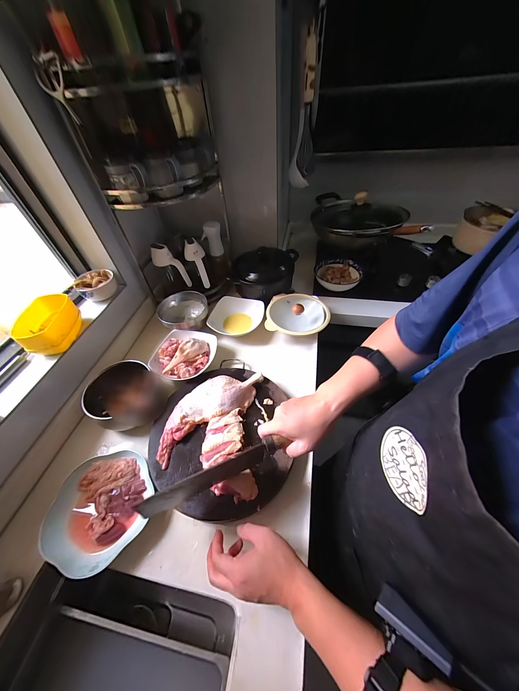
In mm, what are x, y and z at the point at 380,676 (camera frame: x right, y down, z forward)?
(116, 315, 228)

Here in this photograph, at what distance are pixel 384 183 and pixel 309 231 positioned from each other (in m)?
0.357

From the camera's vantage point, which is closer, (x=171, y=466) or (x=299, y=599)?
(x=299, y=599)

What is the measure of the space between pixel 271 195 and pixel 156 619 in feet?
4.977

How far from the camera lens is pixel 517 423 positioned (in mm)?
167

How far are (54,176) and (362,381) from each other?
0.764 m

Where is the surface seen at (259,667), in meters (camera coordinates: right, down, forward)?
(-0.001, 0.463, 0.344)

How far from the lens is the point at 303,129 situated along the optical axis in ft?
2.332

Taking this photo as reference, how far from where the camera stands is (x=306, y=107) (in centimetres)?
65.6

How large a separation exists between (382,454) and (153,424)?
0.511 metres

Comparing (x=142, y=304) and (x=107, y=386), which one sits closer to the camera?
(x=107, y=386)

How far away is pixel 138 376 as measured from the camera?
60.6 centimetres

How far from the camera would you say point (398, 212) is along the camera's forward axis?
34.81 inches

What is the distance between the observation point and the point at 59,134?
1.587 ft

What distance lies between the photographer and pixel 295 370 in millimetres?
730

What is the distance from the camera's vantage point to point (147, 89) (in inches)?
18.90

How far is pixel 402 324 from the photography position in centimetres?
37.0

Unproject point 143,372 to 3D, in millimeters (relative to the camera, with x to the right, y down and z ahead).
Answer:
(-292, 69, 602)

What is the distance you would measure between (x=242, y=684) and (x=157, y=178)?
93.3cm

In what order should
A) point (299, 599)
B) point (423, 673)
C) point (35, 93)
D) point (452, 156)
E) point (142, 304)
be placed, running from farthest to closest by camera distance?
point (452, 156)
point (142, 304)
point (35, 93)
point (299, 599)
point (423, 673)

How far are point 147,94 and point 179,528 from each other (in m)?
0.869

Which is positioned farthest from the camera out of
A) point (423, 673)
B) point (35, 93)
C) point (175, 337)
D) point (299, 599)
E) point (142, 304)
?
point (142, 304)

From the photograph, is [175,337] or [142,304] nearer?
[175,337]
